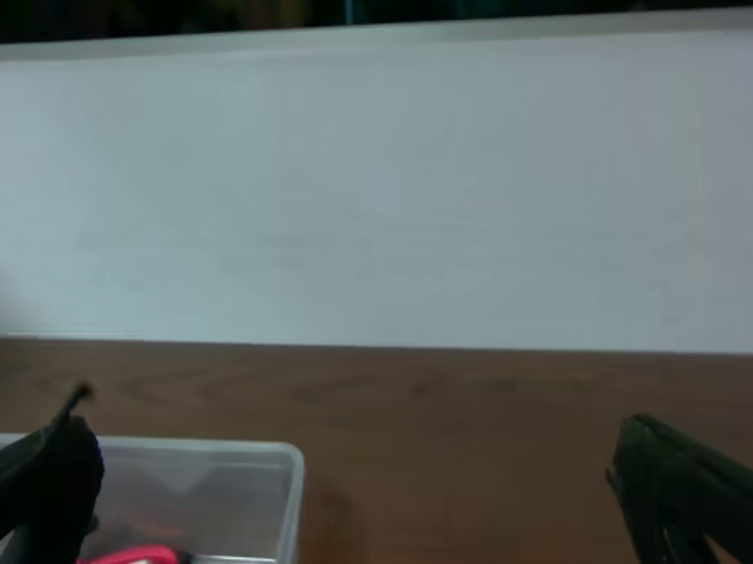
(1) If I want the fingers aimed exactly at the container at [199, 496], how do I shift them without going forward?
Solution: Left 4.3in / down 9.3in.
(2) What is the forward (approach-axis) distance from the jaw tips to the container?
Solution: 8.0in.
